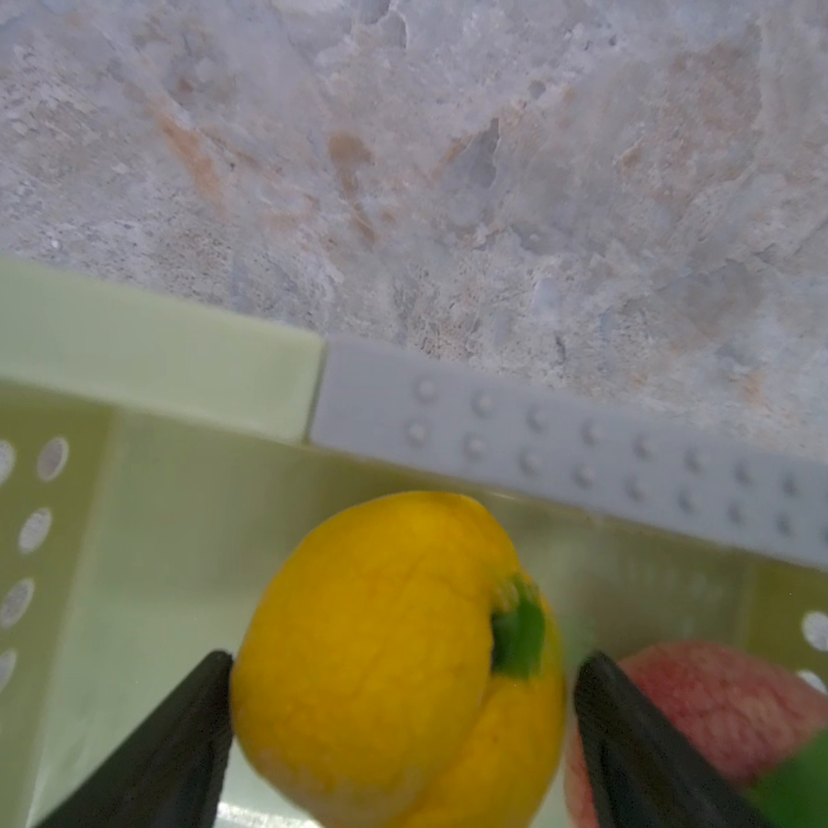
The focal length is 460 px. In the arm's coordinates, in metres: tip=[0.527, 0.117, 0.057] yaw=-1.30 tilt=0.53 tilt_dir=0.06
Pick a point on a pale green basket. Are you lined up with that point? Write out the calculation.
Pale green basket: at (56, 481)
Spot straight below the gripper: (413, 678)
Gap right in the image: about -0.081 m
Gap up in the image: about 0.036 m
Image right, in the arm's axes = (cos(yaw), sin(yaw)) = (cos(-1.30), sin(-1.30)) = (0.267, -0.964)
Image up, in the arm's axes = (-sin(yaw), cos(yaw)) = (0.964, 0.267)
Move = gap right * image right + gap up * image up = -0.081 * (0.267, -0.964) + 0.036 * (0.964, 0.267) = (0.013, 0.088) m
Target = tip + move = (0.527, 0.117) + (0.013, 0.088) = (0.540, 0.205) m
Distance to move = sqrt(0.013^2 + 0.088^2) = 0.089 m
Lined up (within 0.02 m)? 0.089 >= 0.02, so no
